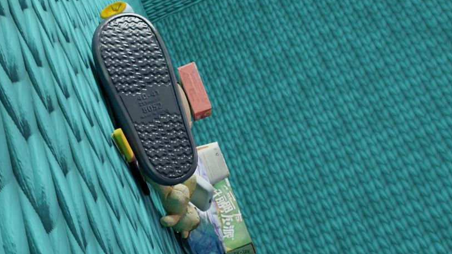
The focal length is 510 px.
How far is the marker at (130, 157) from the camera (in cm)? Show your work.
Opposite edges: (115, 129), (147, 195)
Physical size across the line of sight ≈ 10.0 cm
Size in the image = √((147 - 115)² + (195 - 129)²) = 73 px
Depth = focal length × physical size / size in the image = 510 × 10.0 / 73 = 69.9 cm
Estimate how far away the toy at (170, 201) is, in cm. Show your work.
Opposite edges: (186, 180), (185, 238)
Physical size across the line of sight ≈ 9.1 cm
Size in the image = √((186 - 185)² + (238 - 180)²) = 58 px
Depth = focal length × physical size / size in the image = 510 × 9.1 / 58 = 80.0 cm
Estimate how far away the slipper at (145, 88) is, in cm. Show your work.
Opposite edges: (114, 15), (175, 185)
Physical size across the line of sight ≈ 26.5 cm
Size in the image = √((175 - 114)² + (185 - 15)²) = 181 px
Depth = focal length × physical size / size in the image = 510 × 26.5 / 181 = 74.7 cm
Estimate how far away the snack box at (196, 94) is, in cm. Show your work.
Opposite edges: (186, 64), (203, 118)
Physical size across the line of sight ≈ 13.4 cm
Size in the image = √((203 - 186)² + (118 - 64)²) = 57 px
Depth = focal length × physical size / size in the image = 510 × 13.4 / 57 = 119.9 cm
